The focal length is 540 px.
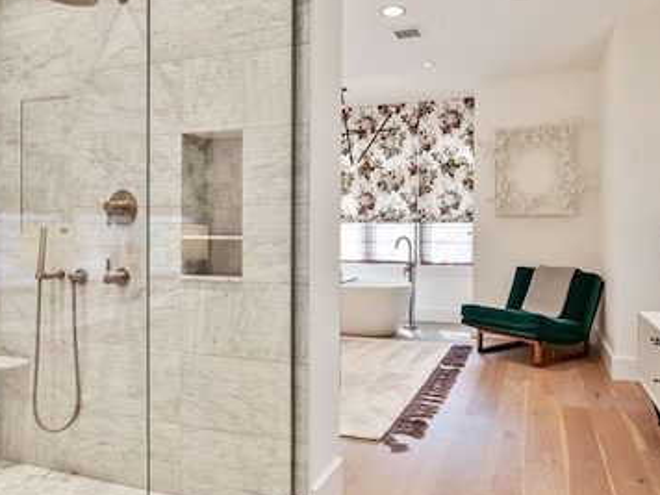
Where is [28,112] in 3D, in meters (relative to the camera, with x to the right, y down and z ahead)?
(-1.05, -0.48, 1.94)

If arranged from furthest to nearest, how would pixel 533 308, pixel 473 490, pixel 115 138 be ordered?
pixel 533 308 > pixel 473 490 > pixel 115 138

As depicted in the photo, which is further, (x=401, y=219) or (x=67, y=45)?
(x=401, y=219)

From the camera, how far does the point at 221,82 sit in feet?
6.22

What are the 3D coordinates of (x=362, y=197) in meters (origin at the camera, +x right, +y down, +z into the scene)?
(0.40, -0.60, 6.39)

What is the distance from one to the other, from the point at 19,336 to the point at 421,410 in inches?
82.4

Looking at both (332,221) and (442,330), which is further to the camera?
(442,330)

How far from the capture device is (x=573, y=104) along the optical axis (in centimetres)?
484

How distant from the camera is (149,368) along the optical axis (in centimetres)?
185

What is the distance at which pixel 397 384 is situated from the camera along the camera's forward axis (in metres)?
3.65

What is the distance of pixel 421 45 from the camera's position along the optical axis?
4270 millimetres

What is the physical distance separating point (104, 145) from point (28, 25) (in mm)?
522

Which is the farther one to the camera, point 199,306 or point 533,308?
point 533,308

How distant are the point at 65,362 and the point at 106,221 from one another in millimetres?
537

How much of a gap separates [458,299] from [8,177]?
4939mm

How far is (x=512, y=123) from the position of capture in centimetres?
510

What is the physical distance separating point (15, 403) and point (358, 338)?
11.5 feet

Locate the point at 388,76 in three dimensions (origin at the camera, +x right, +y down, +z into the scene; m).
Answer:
(0.58, -1.67, 5.18)

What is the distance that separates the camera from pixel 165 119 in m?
1.86

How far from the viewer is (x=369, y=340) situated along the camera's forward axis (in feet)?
16.8

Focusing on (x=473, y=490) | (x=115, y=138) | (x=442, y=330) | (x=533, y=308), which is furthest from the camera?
(x=442, y=330)

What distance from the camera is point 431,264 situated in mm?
6163

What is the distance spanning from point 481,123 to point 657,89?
1.92 meters
